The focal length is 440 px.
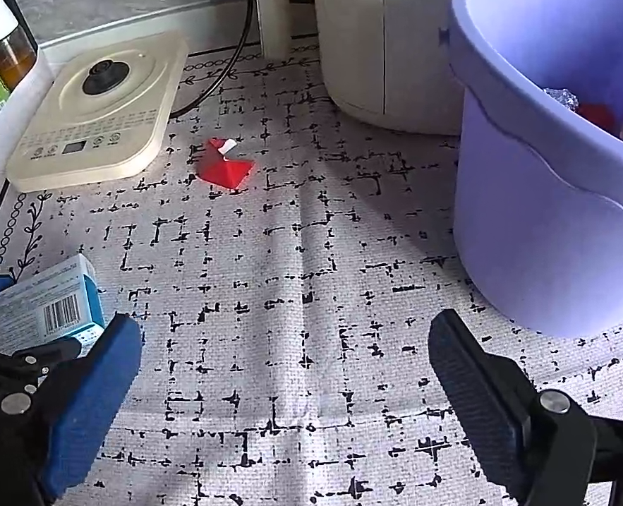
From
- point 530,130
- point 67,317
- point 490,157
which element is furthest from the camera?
point 67,317

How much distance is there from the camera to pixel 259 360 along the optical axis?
257 mm

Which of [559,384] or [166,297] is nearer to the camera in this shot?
[559,384]

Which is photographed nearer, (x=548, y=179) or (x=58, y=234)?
(x=548, y=179)

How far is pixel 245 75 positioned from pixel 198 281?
0.795 feet

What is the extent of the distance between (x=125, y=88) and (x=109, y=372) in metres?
0.38

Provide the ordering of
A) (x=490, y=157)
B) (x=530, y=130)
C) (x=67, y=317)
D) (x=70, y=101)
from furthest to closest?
(x=70, y=101), (x=67, y=317), (x=490, y=157), (x=530, y=130)

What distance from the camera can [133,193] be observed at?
1.133 feet

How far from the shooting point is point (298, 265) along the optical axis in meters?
0.29

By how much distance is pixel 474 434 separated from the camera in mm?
87

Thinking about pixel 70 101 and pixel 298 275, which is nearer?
pixel 298 275

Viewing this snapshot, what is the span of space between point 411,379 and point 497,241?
9.4 cm

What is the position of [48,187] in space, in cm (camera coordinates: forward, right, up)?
(34.0, -23.9, 5.4)

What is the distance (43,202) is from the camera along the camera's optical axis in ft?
1.16

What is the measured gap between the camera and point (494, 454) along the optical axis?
0.255ft

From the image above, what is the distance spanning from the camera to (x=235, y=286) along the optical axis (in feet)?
0.95

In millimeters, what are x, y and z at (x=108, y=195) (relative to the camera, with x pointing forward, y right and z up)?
(348, -177, 47)

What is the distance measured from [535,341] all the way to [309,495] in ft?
0.53

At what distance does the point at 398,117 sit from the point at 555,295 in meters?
0.19

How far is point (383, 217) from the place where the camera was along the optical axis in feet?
1.01

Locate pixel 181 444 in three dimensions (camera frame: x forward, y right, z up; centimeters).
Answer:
(23.3, -7.4, -11.6)

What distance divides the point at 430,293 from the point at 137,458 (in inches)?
8.27

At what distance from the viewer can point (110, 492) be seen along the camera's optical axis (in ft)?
0.70
